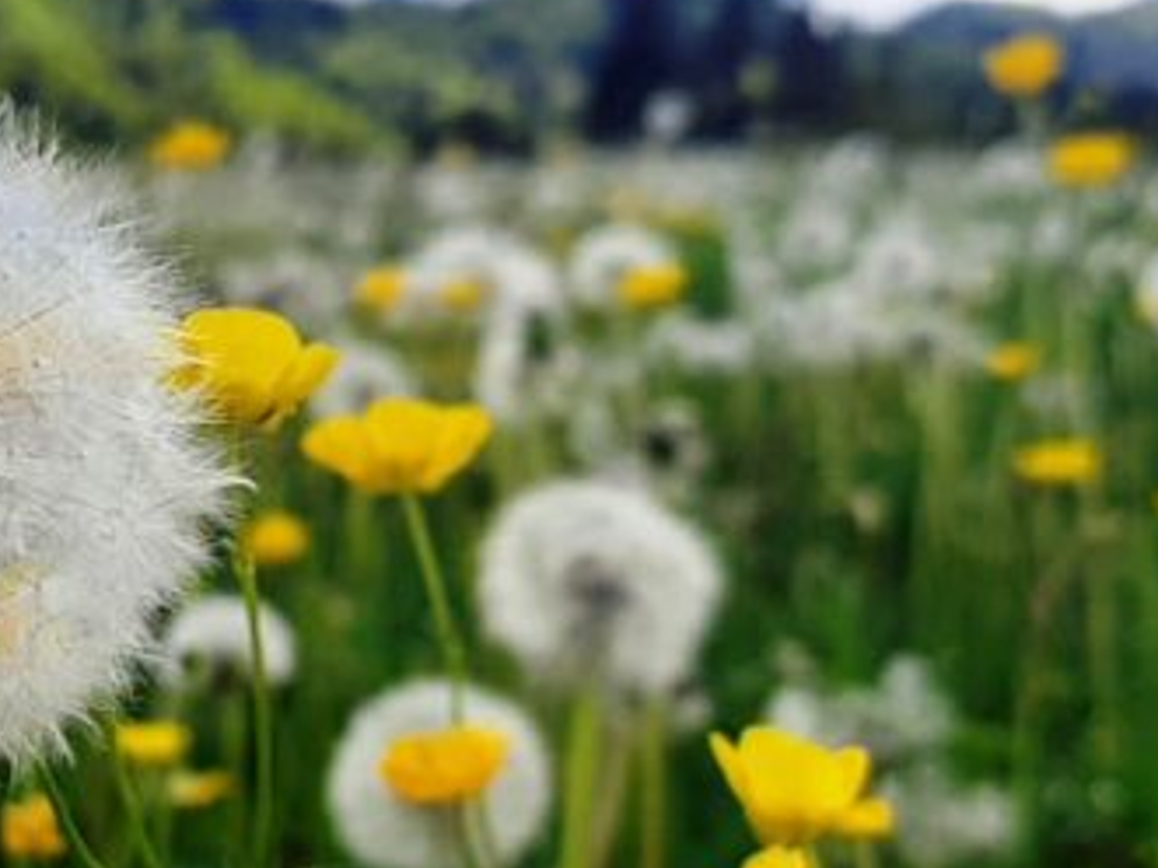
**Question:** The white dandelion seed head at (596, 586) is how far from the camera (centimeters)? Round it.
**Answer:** 68

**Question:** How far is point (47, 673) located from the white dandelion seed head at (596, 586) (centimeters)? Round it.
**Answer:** 36

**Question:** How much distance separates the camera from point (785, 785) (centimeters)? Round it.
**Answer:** 37

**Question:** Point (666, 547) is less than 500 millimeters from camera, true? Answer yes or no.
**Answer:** No.

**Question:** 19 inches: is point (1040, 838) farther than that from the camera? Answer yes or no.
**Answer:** Yes.

